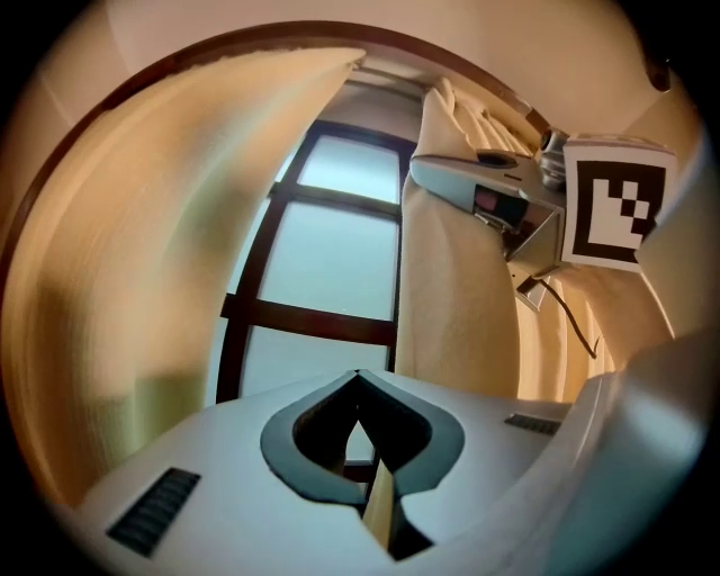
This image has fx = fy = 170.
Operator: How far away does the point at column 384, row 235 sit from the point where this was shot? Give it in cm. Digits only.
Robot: 31.6
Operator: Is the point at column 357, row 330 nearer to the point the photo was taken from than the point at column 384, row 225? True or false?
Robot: true
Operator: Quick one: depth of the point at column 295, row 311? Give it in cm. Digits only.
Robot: 26.4
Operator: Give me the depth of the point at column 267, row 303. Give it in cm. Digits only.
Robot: 26.0
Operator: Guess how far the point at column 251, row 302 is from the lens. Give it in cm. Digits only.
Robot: 25.7
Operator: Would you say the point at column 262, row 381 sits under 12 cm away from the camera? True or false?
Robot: false
